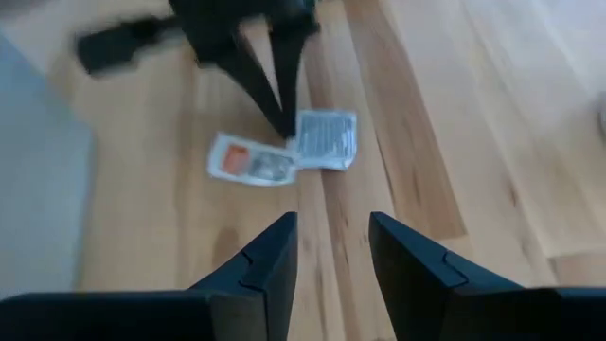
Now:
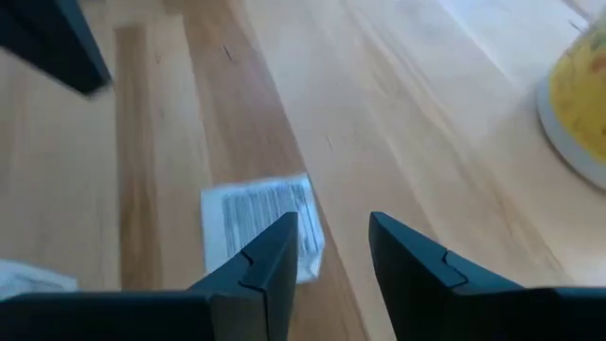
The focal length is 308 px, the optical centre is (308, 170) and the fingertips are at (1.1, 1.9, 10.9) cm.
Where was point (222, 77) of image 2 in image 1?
[376, 54]
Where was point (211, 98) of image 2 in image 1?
[370, 70]
